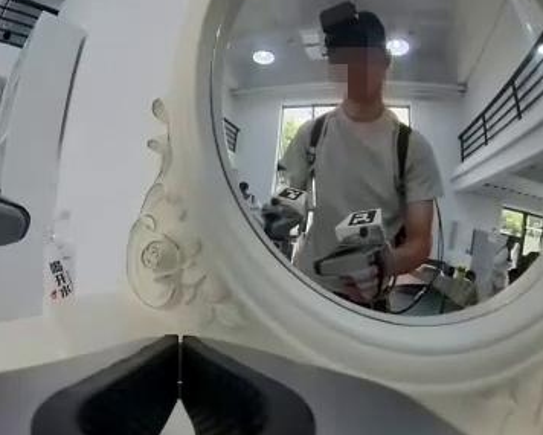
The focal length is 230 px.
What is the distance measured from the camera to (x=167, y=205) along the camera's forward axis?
0.280m

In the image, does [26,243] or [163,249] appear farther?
[26,243]

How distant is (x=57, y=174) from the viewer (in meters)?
0.743

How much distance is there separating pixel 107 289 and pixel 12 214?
0.299 metres

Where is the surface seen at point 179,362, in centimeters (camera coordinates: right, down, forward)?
(-3.8, 6.9, 9.1)

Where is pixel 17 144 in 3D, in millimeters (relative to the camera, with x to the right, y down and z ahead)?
(-1024, -342, 554)

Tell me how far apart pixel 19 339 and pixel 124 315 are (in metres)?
0.205

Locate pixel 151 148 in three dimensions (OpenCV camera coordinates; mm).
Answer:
(-165, -102, 292)

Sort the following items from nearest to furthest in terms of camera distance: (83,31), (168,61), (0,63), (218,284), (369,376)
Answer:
(369,376) → (218,284) → (168,61) → (83,31) → (0,63)

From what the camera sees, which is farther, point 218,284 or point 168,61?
point 168,61

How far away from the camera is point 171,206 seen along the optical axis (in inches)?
10.88

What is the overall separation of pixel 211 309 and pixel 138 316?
0.124 meters

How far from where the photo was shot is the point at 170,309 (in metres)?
0.272

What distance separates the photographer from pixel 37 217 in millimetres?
674

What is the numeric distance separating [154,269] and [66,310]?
156 mm

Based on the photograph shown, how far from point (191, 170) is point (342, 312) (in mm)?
218

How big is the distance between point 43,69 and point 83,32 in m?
0.318

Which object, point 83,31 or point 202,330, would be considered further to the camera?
point 83,31

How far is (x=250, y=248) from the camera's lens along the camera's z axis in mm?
234

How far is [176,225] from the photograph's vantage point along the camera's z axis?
0.900 feet

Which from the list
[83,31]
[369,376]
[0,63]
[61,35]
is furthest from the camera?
[0,63]

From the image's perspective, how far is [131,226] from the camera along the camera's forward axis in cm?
30.6

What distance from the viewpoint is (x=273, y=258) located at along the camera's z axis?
244mm
